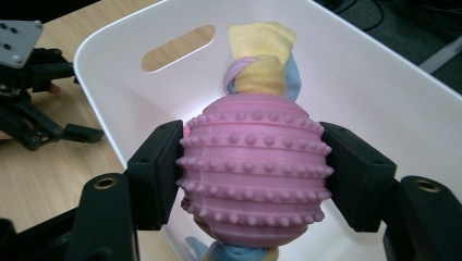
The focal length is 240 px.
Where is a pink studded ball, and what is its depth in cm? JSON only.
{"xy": [257, 171], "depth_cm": 6.6}
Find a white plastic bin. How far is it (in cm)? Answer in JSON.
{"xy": [369, 94], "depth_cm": 19.0}
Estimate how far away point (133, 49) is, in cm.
20.0
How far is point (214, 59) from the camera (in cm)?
27.2
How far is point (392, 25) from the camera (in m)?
1.371
